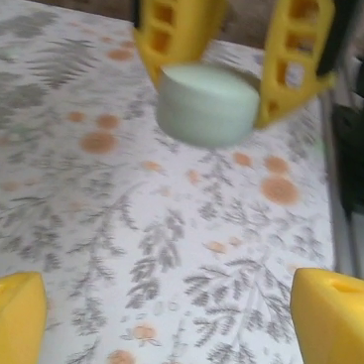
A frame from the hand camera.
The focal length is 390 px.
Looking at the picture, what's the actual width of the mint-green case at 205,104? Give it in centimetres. 3.9
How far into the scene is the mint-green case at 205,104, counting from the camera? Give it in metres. 0.140
